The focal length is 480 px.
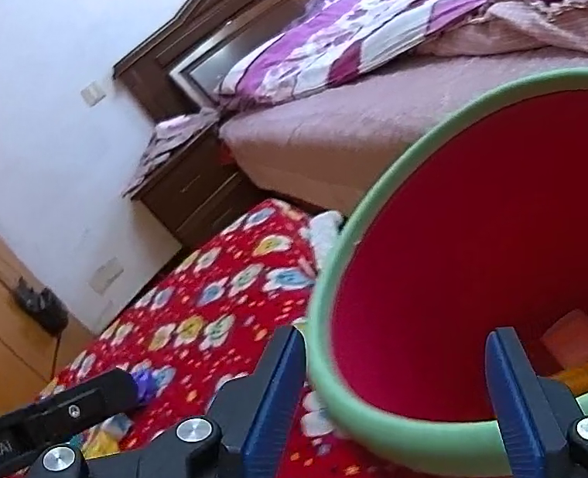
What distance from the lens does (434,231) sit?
0.326 m

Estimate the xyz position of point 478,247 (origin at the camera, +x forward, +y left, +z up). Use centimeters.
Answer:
(33.4, -13.5, -0.7)

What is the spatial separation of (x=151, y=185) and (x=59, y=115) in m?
0.627

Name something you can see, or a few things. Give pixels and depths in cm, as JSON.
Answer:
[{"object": "orange-red block", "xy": [572, 334], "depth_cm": 35.1}, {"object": "bin", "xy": [410, 428], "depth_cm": 16.0}]

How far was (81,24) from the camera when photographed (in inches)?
75.45

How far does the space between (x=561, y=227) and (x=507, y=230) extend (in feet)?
0.136

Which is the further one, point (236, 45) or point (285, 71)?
point (236, 45)

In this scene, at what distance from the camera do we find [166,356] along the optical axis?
41.7cm

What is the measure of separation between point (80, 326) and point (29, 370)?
2.485 feet

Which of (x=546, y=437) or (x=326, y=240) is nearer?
(x=546, y=437)

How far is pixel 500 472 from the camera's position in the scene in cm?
13.7

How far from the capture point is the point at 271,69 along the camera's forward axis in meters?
1.722

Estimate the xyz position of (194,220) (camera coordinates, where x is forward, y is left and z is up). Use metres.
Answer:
(1.943, 0.411, 0.074)

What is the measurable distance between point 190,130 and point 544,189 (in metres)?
1.797

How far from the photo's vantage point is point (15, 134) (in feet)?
6.230

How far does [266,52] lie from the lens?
5.870ft

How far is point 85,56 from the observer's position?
1.959 m

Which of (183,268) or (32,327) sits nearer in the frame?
(183,268)
